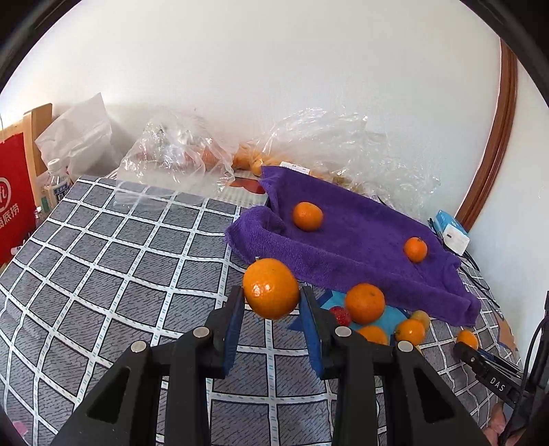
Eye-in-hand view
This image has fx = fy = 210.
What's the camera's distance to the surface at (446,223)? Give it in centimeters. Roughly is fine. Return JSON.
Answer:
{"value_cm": 41}
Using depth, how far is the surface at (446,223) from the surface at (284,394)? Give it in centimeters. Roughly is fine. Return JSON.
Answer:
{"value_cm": 55}
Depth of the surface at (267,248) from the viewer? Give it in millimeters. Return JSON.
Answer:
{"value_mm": 192}
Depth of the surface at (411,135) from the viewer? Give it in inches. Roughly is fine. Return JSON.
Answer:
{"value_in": 16}
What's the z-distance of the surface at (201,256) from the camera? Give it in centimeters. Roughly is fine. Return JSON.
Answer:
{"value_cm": 19}
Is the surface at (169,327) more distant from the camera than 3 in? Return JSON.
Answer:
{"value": true}
